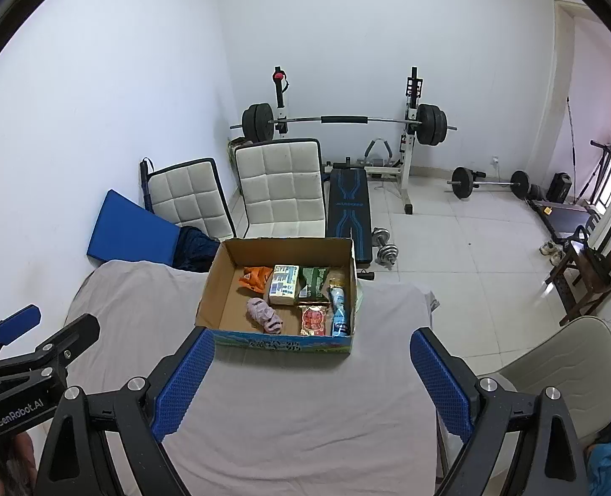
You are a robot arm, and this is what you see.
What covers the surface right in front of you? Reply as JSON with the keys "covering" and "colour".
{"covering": "cloth", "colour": "light grey"}
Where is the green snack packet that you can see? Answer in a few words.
Inside the open cardboard box
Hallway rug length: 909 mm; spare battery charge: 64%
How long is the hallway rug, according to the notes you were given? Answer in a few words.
909 mm
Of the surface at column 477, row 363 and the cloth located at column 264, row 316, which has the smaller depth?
cloth located at column 264, row 316
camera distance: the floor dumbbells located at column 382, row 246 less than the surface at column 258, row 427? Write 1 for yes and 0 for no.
0
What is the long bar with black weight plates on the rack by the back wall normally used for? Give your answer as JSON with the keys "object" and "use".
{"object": "barbell", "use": "weight lifting and strength training"}
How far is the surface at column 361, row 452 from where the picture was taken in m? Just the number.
0.375
